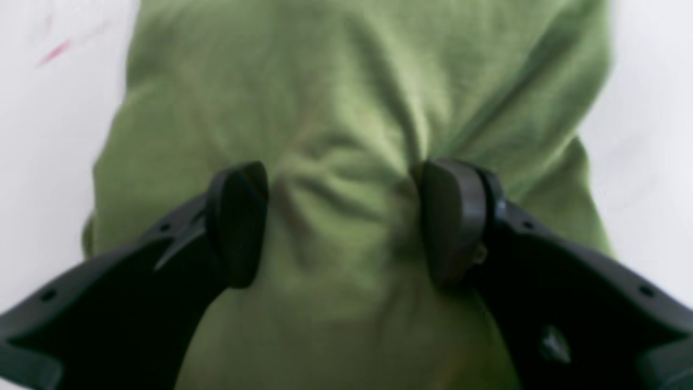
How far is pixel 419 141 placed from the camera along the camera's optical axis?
101 mm

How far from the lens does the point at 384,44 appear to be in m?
0.103

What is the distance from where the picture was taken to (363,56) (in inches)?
4.07

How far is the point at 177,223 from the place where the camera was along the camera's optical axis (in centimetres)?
7.6

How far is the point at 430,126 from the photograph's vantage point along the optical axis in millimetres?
103

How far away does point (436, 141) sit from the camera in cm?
10.4

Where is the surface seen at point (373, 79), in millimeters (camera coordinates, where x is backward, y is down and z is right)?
(-103, -42, 7)

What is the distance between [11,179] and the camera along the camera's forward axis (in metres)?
0.176

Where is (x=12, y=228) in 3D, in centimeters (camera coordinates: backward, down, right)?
(-17.2, 1.8, -20.4)

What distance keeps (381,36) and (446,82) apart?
0.092 ft

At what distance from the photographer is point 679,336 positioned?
4.4 cm
